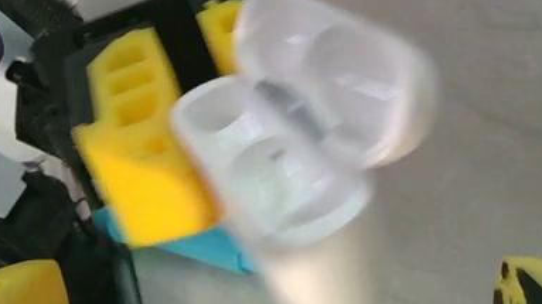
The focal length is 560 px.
Based on the wrist camera, what up or down move of the end effector aligns it with the charging case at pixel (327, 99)? (Unit: centimeters) Return JSON. Use signs: + is up. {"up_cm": 2.5}
Along the approach vector, what's the offset from the TCP to the charging case? (Unit: centimeters) Return JSON. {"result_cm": 2.0}
